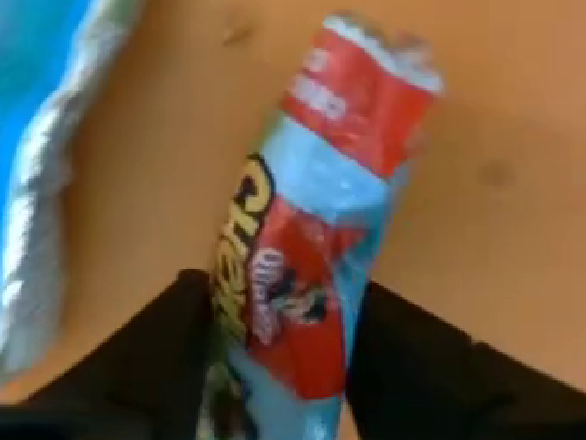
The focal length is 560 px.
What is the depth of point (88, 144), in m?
0.123
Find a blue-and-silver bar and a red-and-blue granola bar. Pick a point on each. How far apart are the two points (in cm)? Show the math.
Blue-and-silver bar: at (14, 107), depth ≈ 9.7 cm
Red-and-blue granola bar: at (326, 211), depth ≈ 8.1 cm
Difference across the image ≈ 5.4 cm
Depth difference = 9.7 − 8.1 = 1.6 cm
Total distance = √(difference across the image² + depth difference²) = √(5.4² + 1.6²) = 5.6 cm
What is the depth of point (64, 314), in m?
0.142
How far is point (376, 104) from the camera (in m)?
0.077
